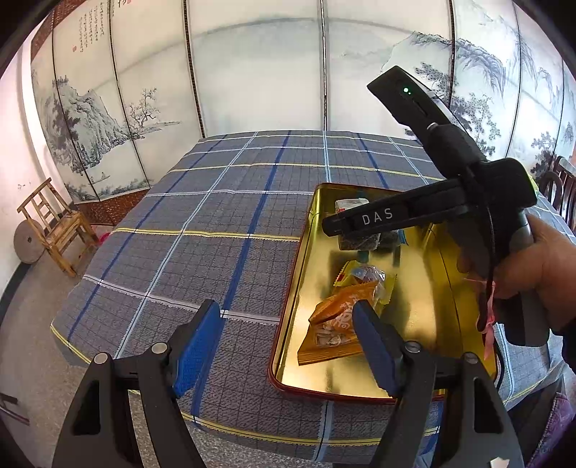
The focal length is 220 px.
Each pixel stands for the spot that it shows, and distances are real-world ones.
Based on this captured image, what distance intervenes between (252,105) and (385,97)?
761 mm

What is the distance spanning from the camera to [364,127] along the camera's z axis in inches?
28.21

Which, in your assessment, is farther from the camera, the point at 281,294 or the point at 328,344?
the point at 281,294

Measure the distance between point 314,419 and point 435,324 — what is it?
0.145m

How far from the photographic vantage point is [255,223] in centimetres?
29.7

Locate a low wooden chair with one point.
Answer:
(53, 226)

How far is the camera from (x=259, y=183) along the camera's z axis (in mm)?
377

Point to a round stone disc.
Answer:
[27, 243]

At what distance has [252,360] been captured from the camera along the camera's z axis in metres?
0.168

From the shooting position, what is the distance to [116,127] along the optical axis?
2.639 feet

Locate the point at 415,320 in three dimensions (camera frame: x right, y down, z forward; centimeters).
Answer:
(12.7, 7.4, 18.2)

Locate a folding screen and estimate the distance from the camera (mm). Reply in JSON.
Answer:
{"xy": [252, 72], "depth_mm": 611}

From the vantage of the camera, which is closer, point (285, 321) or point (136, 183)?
point (285, 321)

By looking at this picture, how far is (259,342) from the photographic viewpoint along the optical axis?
0.180m

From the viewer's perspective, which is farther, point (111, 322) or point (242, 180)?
point (242, 180)

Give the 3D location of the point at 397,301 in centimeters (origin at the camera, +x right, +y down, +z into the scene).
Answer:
(11.2, 5.7, 20.0)

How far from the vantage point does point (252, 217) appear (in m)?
0.306

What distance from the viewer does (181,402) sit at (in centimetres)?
13.6

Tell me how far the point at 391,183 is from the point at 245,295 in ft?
1.055

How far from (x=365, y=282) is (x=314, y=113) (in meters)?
0.738
